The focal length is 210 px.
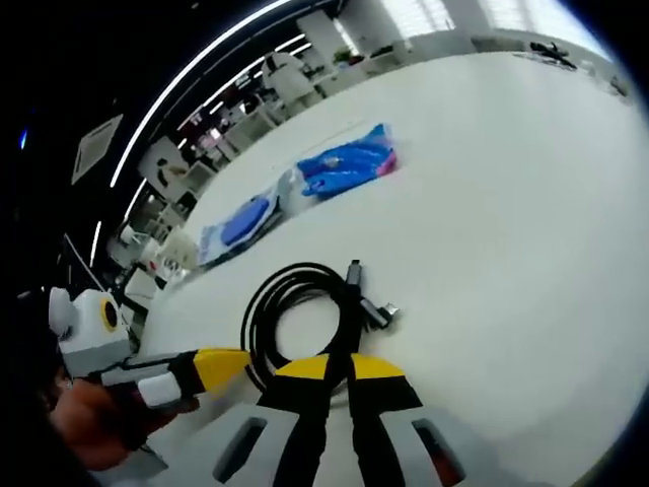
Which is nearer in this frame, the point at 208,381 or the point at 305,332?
the point at 208,381

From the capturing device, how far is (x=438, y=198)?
0.17m

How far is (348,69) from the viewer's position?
2226 millimetres

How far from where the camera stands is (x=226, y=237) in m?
0.32

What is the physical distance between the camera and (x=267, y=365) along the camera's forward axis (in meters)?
0.16

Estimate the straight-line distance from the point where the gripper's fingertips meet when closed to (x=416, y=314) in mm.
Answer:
45

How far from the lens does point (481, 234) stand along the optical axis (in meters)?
0.13

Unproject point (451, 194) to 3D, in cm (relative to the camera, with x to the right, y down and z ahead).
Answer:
(10.5, -5.3, 16.7)

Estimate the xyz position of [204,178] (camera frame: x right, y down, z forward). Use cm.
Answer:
(-169.9, -98.1, 229.0)

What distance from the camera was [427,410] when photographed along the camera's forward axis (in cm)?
5.2

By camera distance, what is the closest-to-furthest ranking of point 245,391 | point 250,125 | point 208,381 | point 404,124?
point 208,381
point 245,391
point 404,124
point 250,125

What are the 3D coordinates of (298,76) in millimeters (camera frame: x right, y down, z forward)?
(-440, -2143, 1913)

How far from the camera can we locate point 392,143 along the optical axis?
0.26 meters

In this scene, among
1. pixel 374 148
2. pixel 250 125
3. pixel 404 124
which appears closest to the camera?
pixel 374 148

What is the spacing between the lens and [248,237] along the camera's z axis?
0.28 metres

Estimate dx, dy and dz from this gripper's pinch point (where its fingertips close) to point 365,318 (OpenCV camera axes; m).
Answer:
(0.010, -0.010, 0.016)

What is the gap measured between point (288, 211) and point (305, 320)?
17.0cm

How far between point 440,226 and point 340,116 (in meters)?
0.47

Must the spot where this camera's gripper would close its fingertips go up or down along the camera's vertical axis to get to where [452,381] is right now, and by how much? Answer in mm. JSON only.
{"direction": "down", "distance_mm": 17}

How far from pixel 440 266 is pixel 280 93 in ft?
9.42

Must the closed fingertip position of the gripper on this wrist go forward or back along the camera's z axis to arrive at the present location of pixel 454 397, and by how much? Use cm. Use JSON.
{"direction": "back", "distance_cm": 4.2}

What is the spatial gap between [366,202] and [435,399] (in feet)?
0.61

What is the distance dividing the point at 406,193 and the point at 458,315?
0.13 metres

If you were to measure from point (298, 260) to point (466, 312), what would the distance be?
163 millimetres

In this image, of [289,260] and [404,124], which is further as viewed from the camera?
[404,124]

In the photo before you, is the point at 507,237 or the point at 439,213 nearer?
the point at 507,237

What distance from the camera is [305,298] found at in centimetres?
18.3
